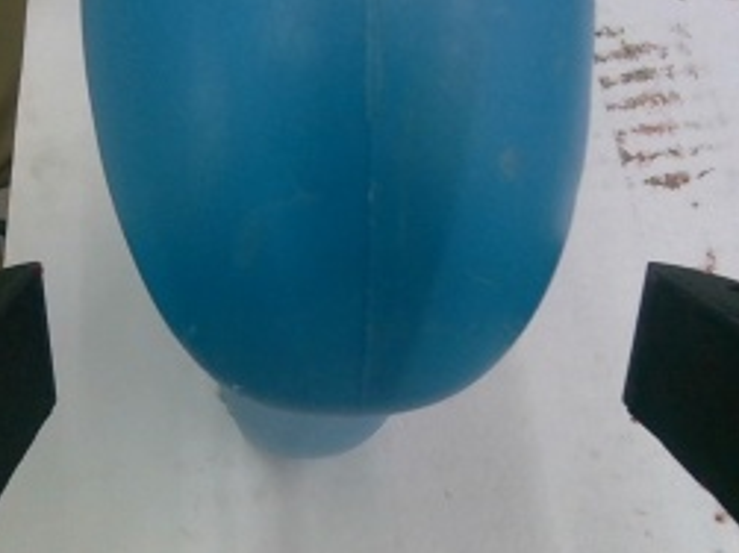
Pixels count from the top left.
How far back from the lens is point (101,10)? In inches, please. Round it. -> Around 2 in.
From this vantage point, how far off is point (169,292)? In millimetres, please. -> Somewhere near 59 mm.
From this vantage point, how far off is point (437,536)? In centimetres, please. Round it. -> I'd estimate 20 cm.
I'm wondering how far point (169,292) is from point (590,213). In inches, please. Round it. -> Around 8 in, point to point.
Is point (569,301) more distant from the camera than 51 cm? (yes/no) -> No.
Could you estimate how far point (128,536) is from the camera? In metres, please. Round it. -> I'd say 0.19 m.
